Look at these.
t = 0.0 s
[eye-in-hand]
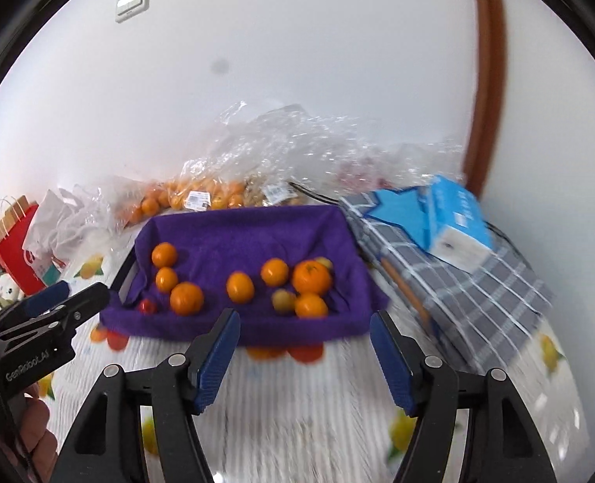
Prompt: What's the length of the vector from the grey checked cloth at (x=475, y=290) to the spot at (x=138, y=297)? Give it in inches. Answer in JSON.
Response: {"answer_in": 18.3}

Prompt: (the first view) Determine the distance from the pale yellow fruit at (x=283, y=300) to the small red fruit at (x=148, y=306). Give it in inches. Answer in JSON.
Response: {"answer_in": 6.6}

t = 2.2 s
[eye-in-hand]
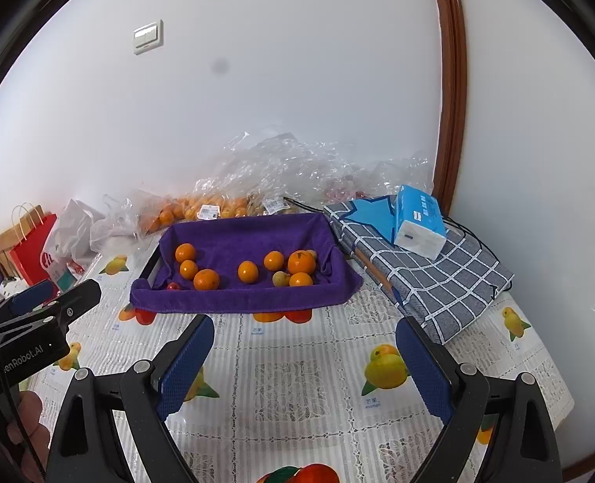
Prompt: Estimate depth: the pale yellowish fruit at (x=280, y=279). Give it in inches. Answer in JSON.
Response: {"answer_in": 13.7}

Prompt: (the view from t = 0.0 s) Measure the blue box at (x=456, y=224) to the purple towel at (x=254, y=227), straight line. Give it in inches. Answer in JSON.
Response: {"answer_in": 11.9}

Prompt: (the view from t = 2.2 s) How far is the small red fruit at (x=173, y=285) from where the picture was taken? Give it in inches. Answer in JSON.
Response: {"answer_in": 13.3}

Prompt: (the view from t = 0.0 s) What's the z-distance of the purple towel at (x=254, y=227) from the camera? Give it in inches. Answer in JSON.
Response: {"answer_in": 15.1}

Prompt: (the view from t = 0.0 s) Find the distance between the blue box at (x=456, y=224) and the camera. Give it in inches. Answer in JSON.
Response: {"answer_in": 10.3}

